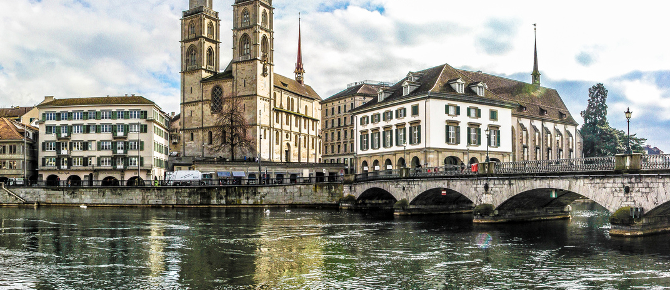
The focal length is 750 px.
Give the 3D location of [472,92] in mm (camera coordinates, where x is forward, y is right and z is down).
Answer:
(80130, 13975, -5488)

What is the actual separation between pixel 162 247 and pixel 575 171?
77.4 feet

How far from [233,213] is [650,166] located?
118ft

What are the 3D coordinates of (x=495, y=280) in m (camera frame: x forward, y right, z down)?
(26.18, 5.29, 4.56)

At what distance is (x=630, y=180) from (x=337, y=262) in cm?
1945

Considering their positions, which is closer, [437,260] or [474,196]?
[437,260]

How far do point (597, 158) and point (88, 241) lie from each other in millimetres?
28384

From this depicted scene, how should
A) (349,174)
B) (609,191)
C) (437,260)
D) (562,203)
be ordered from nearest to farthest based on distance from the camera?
(437,260) → (609,191) → (562,203) → (349,174)

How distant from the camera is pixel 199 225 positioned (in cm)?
5134

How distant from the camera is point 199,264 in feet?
97.6

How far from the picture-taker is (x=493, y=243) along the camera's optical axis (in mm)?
39167

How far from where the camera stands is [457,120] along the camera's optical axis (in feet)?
251

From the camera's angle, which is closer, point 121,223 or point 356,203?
point 121,223

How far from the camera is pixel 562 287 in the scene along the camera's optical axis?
81.9 feet

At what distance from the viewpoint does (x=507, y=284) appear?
25.4m

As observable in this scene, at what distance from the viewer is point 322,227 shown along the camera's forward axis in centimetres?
4870

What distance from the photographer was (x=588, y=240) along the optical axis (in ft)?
136

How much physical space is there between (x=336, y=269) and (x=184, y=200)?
50559 mm

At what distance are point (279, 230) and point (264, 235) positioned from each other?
3.59 meters

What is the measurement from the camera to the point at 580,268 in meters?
29.7

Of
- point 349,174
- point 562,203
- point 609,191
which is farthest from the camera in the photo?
point 349,174

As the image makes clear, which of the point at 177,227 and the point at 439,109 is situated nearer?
the point at 177,227

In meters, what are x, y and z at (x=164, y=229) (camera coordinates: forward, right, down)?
(47.84, -11.08, 5.45)
